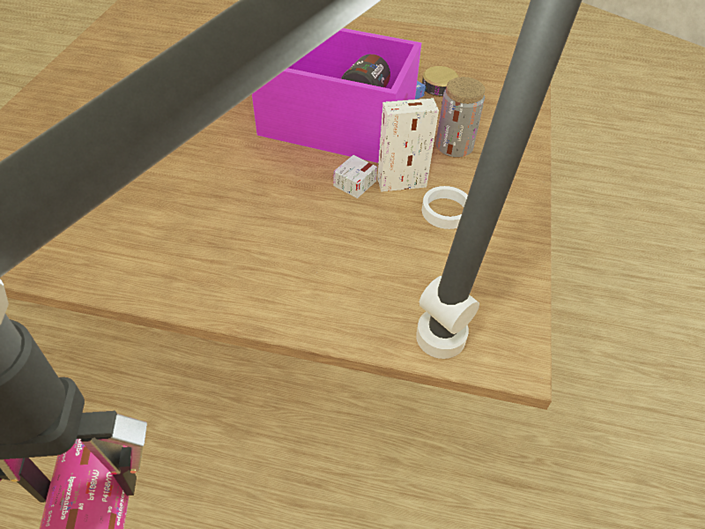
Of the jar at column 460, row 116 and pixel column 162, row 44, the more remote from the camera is pixel column 162, row 44.
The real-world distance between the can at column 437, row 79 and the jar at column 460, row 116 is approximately 25.6 cm.
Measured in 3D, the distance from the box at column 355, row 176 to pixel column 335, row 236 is 13.4 cm.
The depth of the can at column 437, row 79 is 135.7 cm.
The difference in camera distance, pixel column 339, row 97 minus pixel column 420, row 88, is -22.7 cm.
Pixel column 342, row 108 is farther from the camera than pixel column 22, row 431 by 76.6 cm.
